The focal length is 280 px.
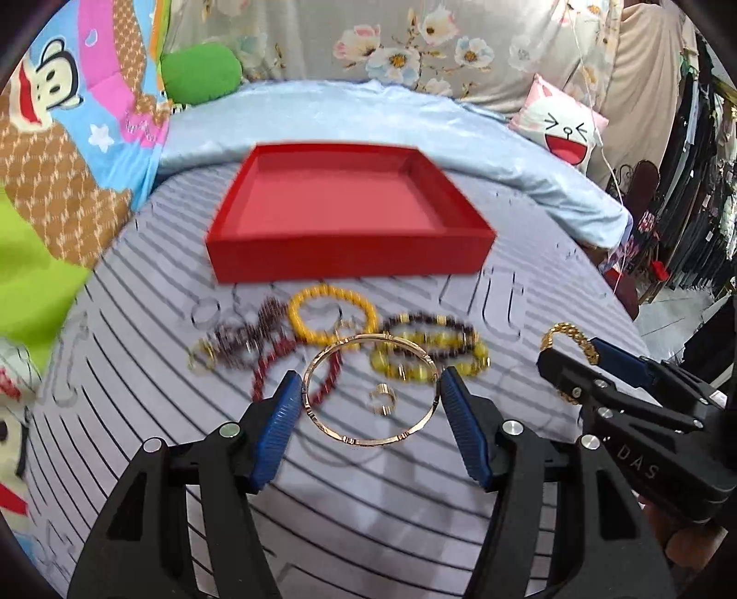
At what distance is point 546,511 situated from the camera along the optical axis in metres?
0.121

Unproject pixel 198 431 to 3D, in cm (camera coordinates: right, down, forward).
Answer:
(-10.6, 8.2, 13.9)

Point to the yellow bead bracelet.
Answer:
(333,318)

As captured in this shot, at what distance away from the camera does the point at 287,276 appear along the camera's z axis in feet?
0.732

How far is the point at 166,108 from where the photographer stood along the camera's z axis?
1.467 ft

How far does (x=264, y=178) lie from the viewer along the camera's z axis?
1.160ft

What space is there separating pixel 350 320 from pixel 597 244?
2.112 ft

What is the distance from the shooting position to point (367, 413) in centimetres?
16.7

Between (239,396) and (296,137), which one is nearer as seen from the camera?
(239,396)

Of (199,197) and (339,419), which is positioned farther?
(199,197)

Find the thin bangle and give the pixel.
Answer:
(369, 390)

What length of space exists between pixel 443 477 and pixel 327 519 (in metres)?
0.072

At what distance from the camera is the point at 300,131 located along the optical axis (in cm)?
42.2

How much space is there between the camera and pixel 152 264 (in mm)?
223

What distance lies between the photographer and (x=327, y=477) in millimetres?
136

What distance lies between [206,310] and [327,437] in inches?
5.35

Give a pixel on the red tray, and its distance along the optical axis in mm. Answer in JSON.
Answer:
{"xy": [350, 258], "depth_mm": 220}

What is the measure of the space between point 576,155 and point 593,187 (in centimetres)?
26.7

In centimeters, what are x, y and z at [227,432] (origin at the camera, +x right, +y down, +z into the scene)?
(-4.1, 3.8, 6.8)

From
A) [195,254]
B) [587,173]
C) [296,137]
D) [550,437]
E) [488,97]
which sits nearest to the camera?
[550,437]
